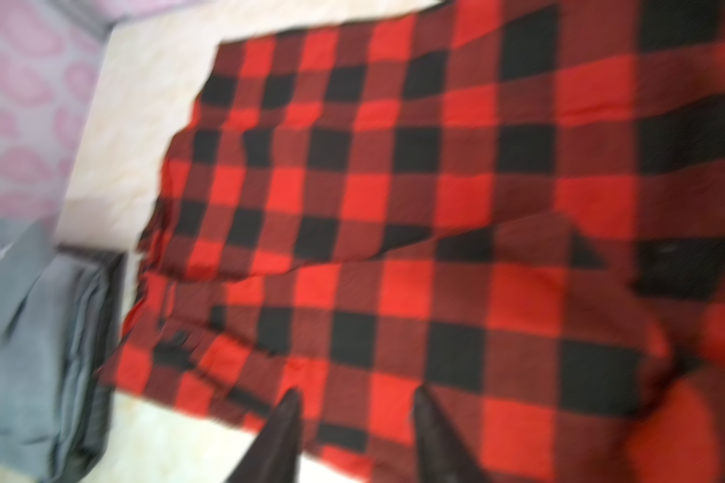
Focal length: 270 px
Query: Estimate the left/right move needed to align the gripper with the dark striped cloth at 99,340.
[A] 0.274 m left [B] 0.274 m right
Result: A
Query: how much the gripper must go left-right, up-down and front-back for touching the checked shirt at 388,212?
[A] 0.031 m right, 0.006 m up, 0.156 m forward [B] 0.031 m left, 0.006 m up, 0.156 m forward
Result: A
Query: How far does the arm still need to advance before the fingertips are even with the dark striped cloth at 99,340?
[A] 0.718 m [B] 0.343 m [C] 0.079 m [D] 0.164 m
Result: D
